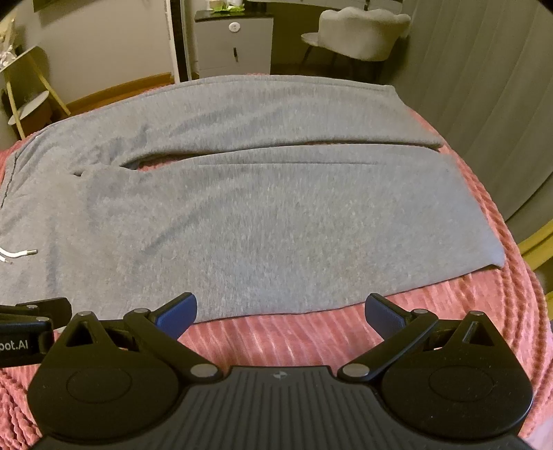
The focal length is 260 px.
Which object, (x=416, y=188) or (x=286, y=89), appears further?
(x=286, y=89)

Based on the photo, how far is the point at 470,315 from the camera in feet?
0.24

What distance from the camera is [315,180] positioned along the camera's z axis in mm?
351

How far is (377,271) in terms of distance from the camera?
28.4cm

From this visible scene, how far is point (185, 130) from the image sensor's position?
14.72 inches

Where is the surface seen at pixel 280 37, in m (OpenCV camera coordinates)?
(-0.001, -1.082, 1.113)

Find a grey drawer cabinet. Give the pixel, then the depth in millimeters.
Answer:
(235, 45), 1069 millimeters

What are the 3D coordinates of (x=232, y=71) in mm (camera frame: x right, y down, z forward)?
(-266, -901, 1199)

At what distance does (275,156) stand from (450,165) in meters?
0.34

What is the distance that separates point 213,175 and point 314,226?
0.487ft

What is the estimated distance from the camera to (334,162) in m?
0.37

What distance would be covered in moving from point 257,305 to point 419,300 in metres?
0.19

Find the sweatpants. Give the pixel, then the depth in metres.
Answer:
[277, 222], 0.309 metres

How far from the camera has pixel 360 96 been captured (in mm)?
486

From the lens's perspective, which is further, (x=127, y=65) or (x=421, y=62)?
(x=127, y=65)

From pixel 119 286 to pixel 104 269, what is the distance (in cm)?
3.2

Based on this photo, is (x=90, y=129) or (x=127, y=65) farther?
(x=127, y=65)

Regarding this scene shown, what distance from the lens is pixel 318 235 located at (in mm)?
307

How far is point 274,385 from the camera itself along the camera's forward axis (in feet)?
0.17

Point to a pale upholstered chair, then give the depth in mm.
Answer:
(359,35), 920 mm
